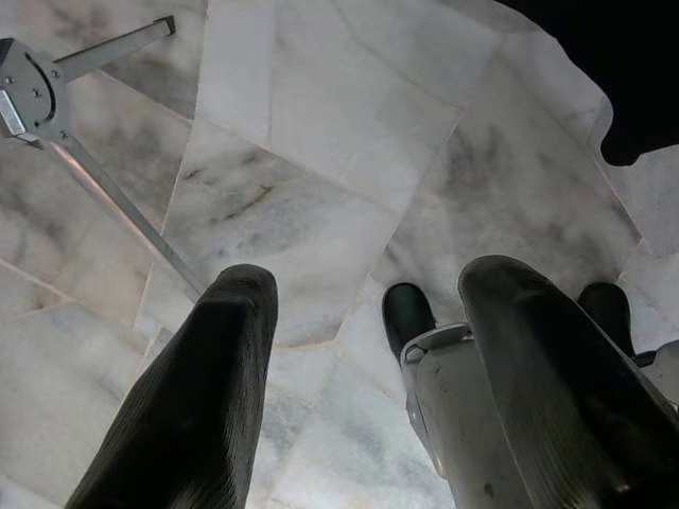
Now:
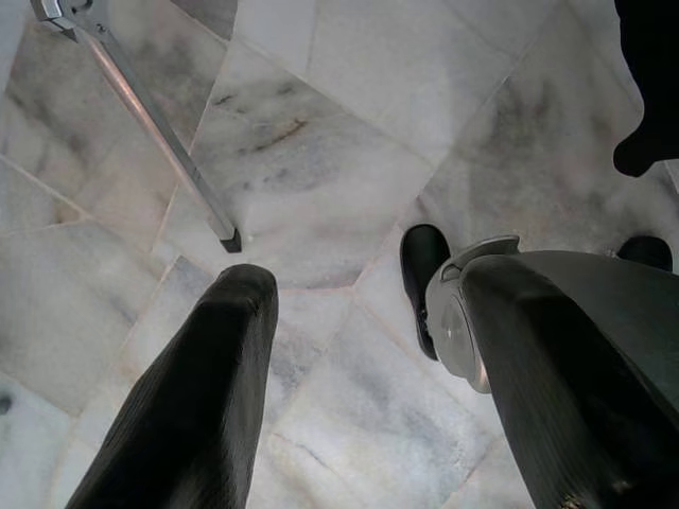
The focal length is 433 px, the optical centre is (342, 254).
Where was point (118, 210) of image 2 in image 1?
[98, 290]
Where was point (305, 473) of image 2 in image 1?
out of view
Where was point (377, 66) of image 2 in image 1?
[333, 128]
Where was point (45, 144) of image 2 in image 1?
[22, 234]
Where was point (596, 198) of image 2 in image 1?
[555, 229]
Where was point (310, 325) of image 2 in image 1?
[296, 383]
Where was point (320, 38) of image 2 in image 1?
[278, 109]
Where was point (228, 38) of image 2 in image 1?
[192, 117]
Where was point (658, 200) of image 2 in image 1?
[613, 225]
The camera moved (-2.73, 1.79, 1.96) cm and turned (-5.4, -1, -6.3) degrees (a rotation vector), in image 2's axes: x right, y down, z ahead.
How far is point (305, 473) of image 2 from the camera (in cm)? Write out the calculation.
In image 1: out of view, so can't triangulate
Estimated depth ≈ 67.2 cm
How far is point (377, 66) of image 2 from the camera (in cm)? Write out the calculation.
In image 1: (333, 128)
Lens distortion: small
With the camera's turn undone = (333, 128) rotated by (5.4, 1, 6.3) degrees = (357, 83)
Parallax in x = 357 - 377 = -20 px
Pixels from centre = 357 - 342 = 15 px
Depth = (focal length * move right - pixels from centre * move ahead) / parallax = (433 * (-2.73) - 15 * 1.96) / (-20) = (-1182.09 - 29.4) / (-20) = -1211.49 / (-20) = 60.6 cm
